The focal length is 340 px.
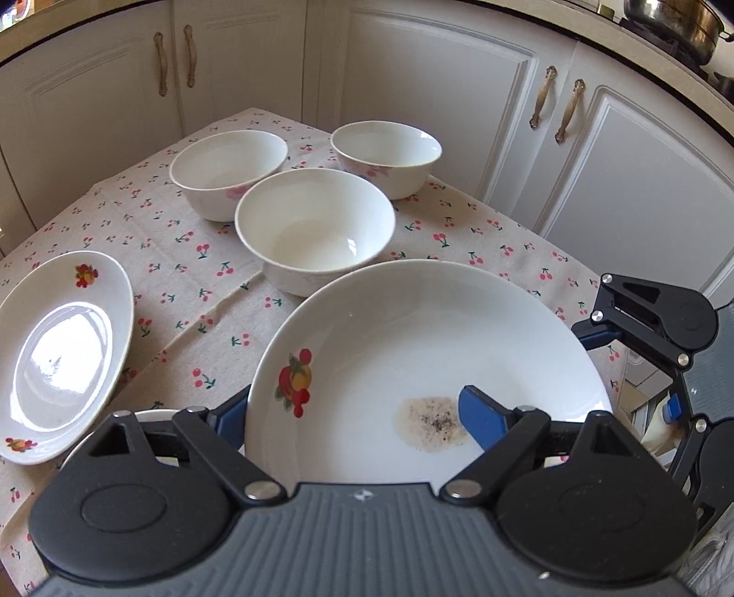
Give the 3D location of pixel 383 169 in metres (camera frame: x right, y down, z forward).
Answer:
(0.017, -0.120, 0.276)

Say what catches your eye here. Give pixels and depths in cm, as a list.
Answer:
- cherry-print tablecloth [184, 285]: 24.6 cm
- speckled stain [431, 425]: 15.6 cm
- large white plate [413, 331]: 17.7 cm

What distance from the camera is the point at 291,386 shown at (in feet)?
0.469

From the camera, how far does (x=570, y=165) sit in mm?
542

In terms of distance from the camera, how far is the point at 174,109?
21.30 inches

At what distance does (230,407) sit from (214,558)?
0.076 metres

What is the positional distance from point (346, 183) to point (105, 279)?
211 mm

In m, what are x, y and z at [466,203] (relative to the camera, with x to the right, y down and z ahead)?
(0.111, -0.113, 0.345)

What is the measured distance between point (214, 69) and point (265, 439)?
76.2 cm

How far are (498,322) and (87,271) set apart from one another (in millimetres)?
311

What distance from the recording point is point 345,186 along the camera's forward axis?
0.851 ft

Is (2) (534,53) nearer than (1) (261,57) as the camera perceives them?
Yes

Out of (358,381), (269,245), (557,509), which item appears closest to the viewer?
(557,509)

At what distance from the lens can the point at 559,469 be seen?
0.191 ft

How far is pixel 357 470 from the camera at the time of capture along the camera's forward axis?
0.457 ft

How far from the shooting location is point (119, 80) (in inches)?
15.51

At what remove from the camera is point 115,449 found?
71mm

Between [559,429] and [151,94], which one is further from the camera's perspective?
[151,94]
